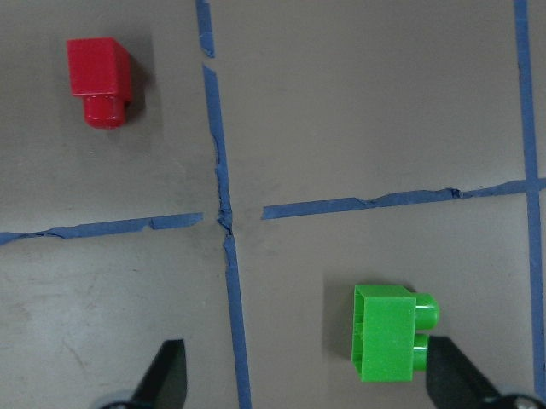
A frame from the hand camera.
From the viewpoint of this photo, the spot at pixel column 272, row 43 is 29.5 centimetres away.
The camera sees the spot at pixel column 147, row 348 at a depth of 31.3 centimetres.
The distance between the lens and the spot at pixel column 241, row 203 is 30.4 centimetres.
